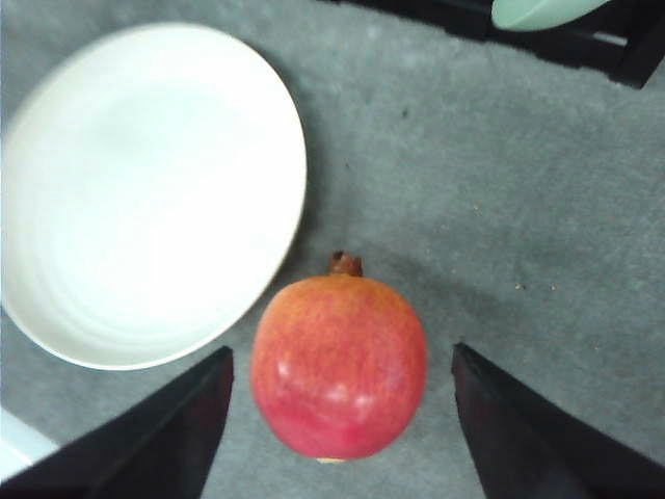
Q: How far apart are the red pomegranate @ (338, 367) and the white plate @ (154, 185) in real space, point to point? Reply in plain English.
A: approx 183 mm
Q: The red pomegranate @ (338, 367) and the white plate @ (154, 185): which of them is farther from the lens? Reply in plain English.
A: Looks like the white plate.
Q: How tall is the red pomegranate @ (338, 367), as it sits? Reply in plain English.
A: It stands 75 mm high.
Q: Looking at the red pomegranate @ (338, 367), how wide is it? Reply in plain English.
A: Around 75 mm, I'd say.
